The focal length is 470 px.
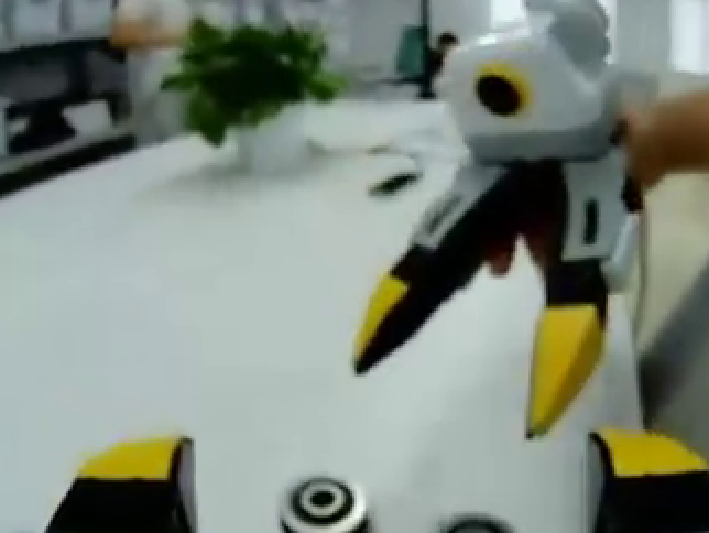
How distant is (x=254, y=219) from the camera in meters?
0.63

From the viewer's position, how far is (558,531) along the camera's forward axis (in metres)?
0.19

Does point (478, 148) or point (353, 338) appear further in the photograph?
point (353, 338)

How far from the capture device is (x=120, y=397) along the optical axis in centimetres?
29.9

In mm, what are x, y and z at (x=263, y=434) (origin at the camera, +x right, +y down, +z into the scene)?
(-57, 104, 272)

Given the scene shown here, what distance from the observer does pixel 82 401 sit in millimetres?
292

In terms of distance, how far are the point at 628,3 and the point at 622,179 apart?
5.18 metres

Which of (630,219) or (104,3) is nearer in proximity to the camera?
(630,219)

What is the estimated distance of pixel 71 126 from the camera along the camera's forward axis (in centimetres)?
214.0

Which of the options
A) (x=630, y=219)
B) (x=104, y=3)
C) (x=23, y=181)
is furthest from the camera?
(x=23, y=181)

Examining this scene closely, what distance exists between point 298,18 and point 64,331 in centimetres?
397.7

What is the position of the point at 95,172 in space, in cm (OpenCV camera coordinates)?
(-63.3, -21.2, 100.0)

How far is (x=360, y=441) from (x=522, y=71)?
0.22 metres

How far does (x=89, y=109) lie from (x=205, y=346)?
2510mm

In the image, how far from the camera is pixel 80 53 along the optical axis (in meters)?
2.32

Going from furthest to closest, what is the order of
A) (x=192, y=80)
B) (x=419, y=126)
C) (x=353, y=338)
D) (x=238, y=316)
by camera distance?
(x=419, y=126)
(x=192, y=80)
(x=238, y=316)
(x=353, y=338)

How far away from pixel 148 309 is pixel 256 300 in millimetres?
106

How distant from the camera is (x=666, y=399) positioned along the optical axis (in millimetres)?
266

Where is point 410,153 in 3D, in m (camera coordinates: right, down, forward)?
(0.115, -0.233, 0.939)

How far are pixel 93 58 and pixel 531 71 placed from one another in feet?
10.11

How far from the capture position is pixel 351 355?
344 millimetres

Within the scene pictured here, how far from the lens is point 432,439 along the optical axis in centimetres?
26.1

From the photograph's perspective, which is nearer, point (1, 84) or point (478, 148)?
point (478, 148)
